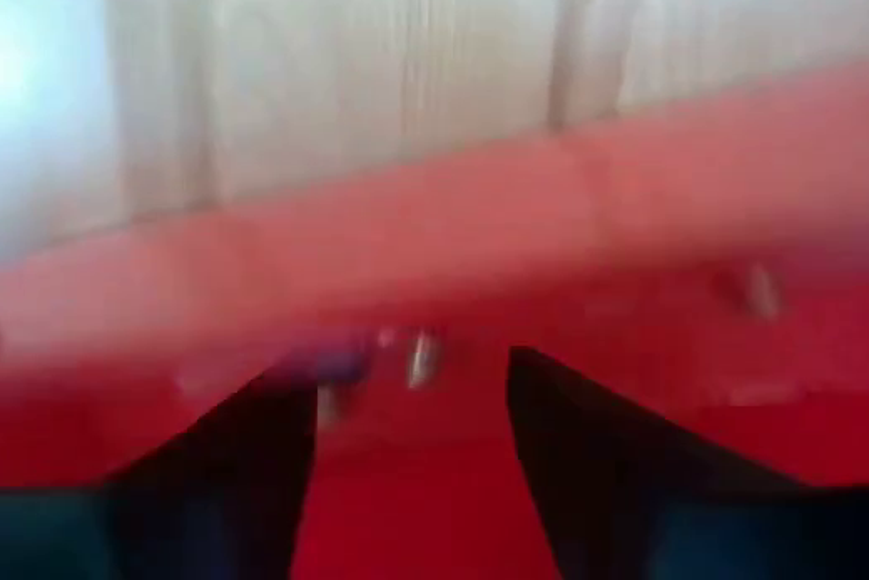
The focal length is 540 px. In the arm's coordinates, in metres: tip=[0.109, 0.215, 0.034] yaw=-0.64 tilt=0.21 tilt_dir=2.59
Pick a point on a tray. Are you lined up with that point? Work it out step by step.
Tray: pixel (505, 229)
Going straight down, the gripper lands at: (436, 302)
Gap right in the picture ≈ 0.016 m
Gap up in the picture ≈ 0.020 m
Picture right, in the arm's axes = (cos(yaw), sin(yaw)) = (cos(-0.64), sin(-0.64)) = (0.802, -0.597)
Picture up, in the arm's axes = (-sin(yaw), cos(yaw)) = (0.597, 0.802)
Move = gap right · picture right + gap up · picture up = 0.016 · (0.802, -0.597) + 0.020 · (0.597, 0.802) = (0.025, 0.006) m
New position = tip + move = (0.109, 0.215) + (0.025, 0.006) = (0.134, 0.221) m
Length of the move = √(0.025² + 0.006²) = 0.026 m
Lined up (within 0.02 m)? 0.026 ≥ 0.02, so no
